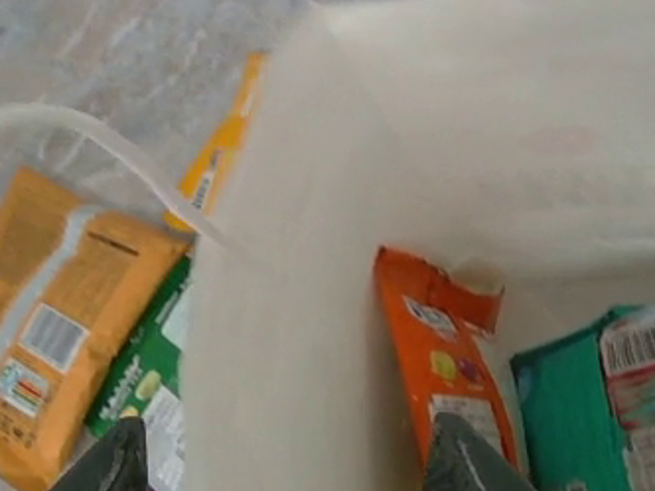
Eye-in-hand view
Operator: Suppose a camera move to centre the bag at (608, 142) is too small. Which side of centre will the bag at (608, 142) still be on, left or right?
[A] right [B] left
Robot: A
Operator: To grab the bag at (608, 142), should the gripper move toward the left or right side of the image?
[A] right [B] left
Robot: A
